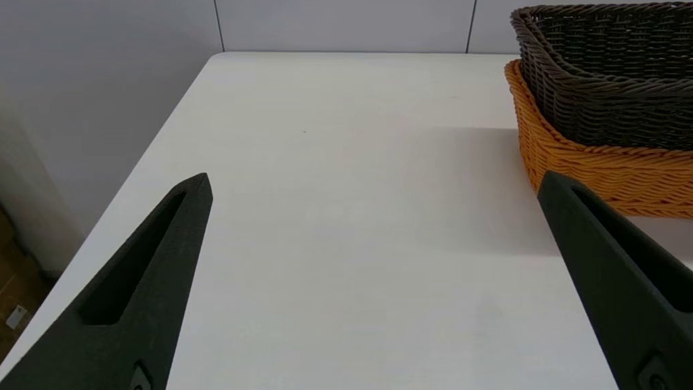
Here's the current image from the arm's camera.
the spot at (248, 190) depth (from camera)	44 centimeters
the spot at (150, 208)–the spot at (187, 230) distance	35 centimeters
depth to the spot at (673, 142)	36 centimeters
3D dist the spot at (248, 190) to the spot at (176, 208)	35 centimeters
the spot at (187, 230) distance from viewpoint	10 centimeters
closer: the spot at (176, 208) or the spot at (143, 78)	The spot at (176, 208)
